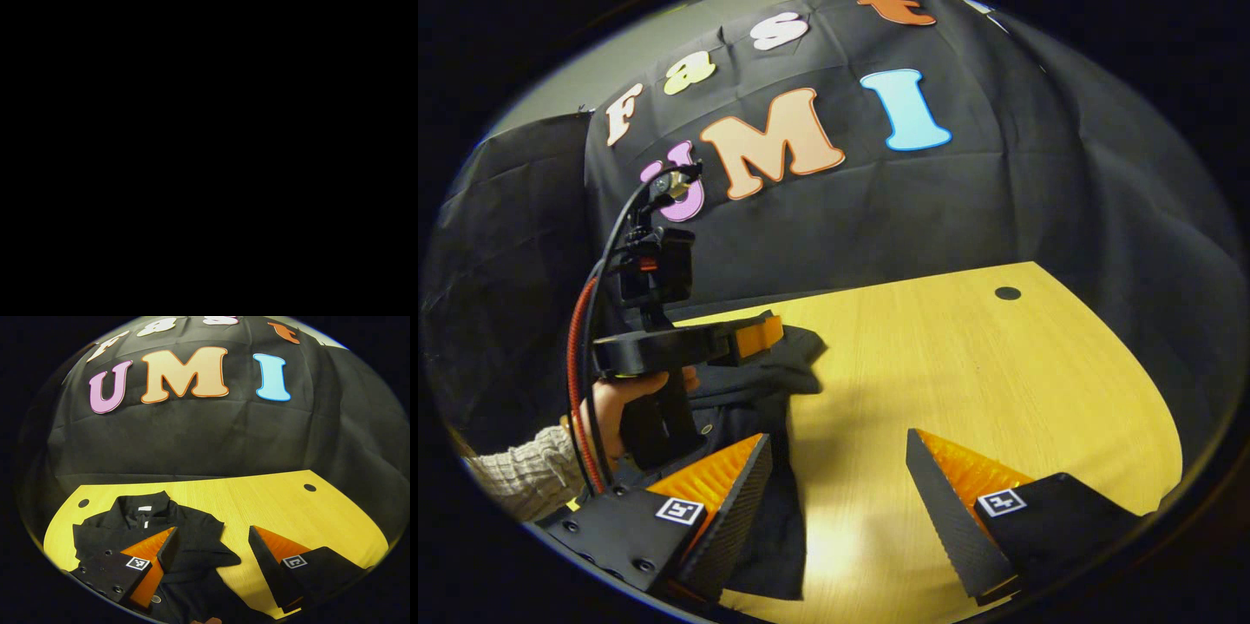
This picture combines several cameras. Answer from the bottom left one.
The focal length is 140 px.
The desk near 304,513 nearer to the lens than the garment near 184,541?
nope
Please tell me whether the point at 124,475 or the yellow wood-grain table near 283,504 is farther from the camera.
It would be the point at 124,475.
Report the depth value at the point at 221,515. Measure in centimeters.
Somewhere near 30.1 centimeters.
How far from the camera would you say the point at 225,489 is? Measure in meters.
About 0.396 meters.
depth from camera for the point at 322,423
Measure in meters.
I'd estimate 0.384 meters.
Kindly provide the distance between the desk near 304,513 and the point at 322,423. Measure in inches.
It comes to 17.6 inches.
